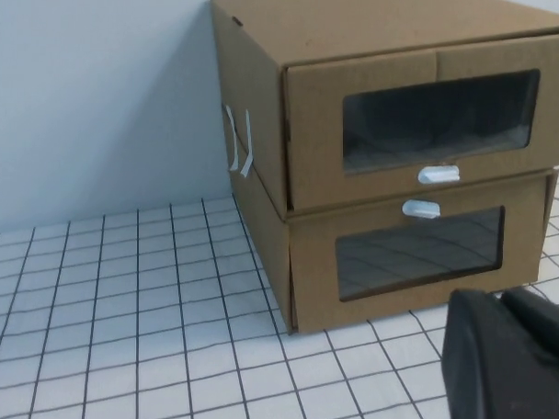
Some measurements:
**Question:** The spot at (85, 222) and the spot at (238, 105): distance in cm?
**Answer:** 30.8

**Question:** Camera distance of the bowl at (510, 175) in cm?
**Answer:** not in view

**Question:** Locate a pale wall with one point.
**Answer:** (96, 96)

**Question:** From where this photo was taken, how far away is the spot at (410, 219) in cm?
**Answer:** 52.1

